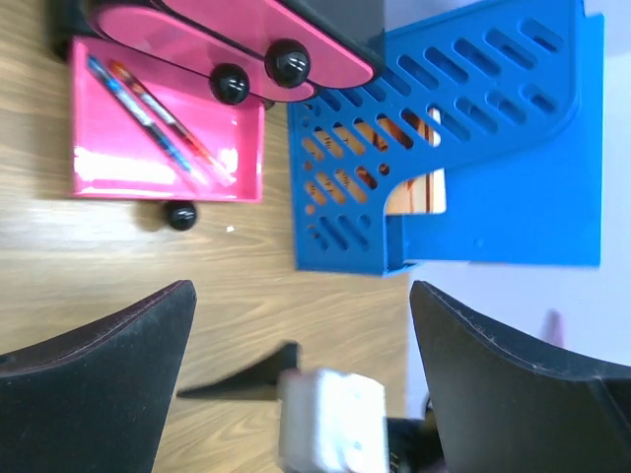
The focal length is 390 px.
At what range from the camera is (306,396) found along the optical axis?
16.4 cm

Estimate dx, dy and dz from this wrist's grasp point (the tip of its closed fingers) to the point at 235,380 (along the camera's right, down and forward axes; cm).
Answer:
(-5.0, 7.6, 11.2)

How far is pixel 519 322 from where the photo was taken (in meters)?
0.712

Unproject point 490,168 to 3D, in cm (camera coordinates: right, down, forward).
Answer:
(18.2, -7.6, 40.6)

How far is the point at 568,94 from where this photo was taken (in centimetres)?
31.2

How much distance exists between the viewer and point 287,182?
48.6 centimetres

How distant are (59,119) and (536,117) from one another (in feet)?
1.250

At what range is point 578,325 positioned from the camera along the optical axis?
2.155 ft

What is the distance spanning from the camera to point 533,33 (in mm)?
323

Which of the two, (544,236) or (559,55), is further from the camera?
(544,236)

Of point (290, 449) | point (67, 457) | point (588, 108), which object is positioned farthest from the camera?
point (588, 108)

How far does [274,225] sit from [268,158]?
0.262 feet

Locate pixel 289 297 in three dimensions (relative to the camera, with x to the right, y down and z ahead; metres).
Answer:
(-0.037, 0.071, 0.491)

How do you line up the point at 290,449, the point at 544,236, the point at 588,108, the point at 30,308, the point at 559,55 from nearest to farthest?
the point at 290,449
the point at 30,308
the point at 559,55
the point at 588,108
the point at 544,236

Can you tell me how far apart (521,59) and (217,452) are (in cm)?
48.2

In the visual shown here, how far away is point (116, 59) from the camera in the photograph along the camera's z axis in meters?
0.296

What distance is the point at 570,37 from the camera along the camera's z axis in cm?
30.7

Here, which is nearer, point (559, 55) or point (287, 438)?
point (287, 438)

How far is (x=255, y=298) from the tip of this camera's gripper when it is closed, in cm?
30.6

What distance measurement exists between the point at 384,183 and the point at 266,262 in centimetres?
16.4

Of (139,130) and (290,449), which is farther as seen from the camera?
(139,130)

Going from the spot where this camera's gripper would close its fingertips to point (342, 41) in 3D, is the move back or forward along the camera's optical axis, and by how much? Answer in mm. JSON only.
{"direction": "forward", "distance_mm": 101}

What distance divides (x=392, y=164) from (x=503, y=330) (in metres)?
0.335

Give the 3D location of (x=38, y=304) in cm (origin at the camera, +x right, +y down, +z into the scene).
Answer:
(-19.9, 4.5, 27.2)

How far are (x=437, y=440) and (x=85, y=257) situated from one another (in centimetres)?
27.9

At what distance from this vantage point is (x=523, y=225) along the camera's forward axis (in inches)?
15.80

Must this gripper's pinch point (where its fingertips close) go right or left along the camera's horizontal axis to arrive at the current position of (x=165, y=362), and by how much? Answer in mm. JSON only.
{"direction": "left", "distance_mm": 42}
